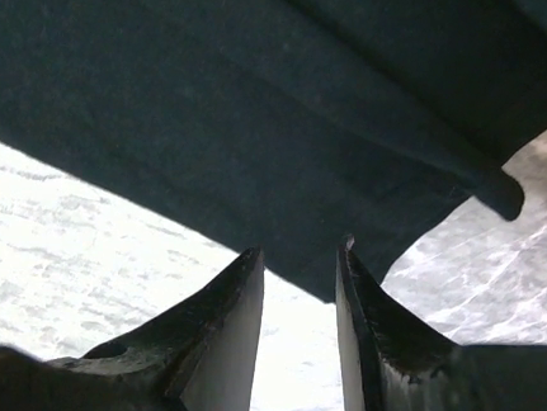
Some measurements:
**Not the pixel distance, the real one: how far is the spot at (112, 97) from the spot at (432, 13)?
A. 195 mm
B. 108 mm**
B

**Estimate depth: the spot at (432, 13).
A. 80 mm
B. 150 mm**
B

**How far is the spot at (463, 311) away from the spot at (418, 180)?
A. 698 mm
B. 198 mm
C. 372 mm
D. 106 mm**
D

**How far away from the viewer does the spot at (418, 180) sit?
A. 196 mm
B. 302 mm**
A

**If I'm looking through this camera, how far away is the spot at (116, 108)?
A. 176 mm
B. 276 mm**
A

